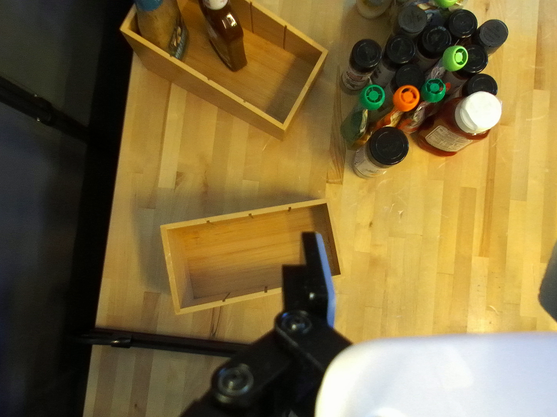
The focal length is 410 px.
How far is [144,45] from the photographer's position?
0.588 metres

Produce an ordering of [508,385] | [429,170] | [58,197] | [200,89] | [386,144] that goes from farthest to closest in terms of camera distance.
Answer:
[58,197]
[429,170]
[200,89]
[386,144]
[508,385]

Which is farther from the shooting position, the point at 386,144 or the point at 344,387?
the point at 386,144

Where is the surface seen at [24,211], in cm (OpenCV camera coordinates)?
(-43.4, 0.6, 68.4)

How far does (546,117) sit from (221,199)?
57.0 cm

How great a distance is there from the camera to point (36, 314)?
0.734 metres

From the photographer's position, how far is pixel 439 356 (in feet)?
0.251

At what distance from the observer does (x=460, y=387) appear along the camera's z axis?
70 millimetres

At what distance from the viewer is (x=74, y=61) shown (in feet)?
2.651

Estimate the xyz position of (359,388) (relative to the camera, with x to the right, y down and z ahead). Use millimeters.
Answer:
(14, 32, 71)

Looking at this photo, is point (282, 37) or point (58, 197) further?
point (58, 197)

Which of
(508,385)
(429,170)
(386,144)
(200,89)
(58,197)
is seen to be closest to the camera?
(508,385)

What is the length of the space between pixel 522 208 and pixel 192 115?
0.578m

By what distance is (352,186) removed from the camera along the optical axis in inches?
27.18

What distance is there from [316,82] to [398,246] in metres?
0.312

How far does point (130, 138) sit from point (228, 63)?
0.207 m

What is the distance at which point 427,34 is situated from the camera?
60.6 centimetres

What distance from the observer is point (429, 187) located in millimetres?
693

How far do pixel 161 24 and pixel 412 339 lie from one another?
0.594 metres

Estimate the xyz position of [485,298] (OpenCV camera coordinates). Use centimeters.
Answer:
(34.0, 14.9, 67.7)

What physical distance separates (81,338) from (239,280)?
25.8 cm

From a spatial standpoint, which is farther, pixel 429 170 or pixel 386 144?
pixel 429 170

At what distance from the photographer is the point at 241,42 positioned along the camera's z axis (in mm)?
612
